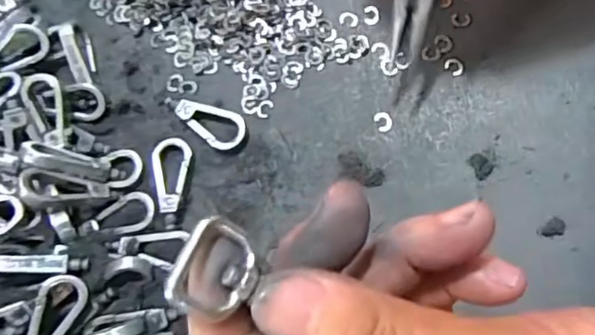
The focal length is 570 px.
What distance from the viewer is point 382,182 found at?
0.226m

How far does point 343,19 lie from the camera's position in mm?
244

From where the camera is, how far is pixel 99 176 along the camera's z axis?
24.7 centimetres

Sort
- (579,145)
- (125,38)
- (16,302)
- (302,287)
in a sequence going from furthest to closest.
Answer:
(125,38) → (16,302) → (579,145) → (302,287)

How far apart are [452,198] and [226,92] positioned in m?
0.105

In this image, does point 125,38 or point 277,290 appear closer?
point 277,290

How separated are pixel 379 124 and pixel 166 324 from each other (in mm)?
113

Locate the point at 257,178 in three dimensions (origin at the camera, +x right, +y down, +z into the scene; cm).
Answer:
(-1.5, 0.4, 24.1)

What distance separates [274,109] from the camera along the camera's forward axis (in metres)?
0.245

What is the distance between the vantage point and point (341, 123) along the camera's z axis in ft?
0.774

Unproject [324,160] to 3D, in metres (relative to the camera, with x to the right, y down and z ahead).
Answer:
(0.012, -0.003, 0.234)

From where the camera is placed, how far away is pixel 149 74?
262mm

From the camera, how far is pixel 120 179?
25.1 centimetres

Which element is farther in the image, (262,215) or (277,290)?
(262,215)

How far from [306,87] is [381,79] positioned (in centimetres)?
3.2

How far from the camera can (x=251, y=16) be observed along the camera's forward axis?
24.8cm

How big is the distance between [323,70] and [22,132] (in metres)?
0.121

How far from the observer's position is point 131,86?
26.3cm

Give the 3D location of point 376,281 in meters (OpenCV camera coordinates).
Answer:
(0.021, 0.030, 0.147)

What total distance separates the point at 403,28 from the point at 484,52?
0.043 m

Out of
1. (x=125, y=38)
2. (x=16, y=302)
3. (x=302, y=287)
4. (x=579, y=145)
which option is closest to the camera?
(x=302, y=287)

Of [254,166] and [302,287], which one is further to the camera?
[254,166]

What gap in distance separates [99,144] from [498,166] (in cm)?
16.5
